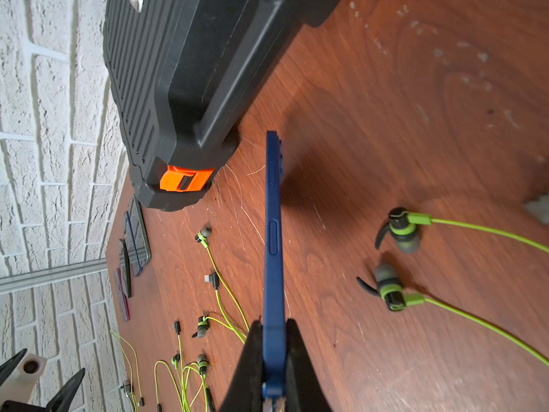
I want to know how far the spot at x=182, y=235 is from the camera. Close to 37.1 cm.
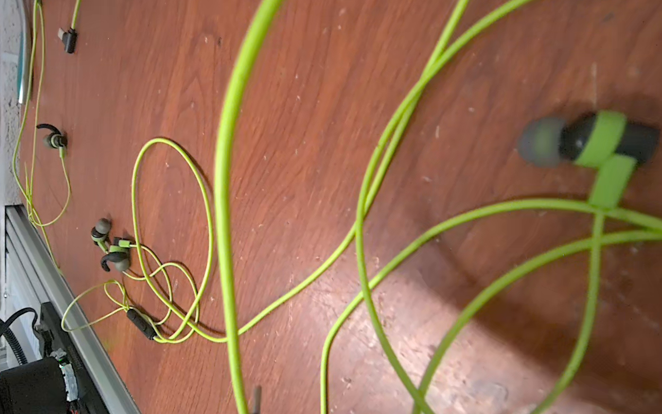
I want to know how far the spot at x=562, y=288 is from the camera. Close to 11.0 cm.
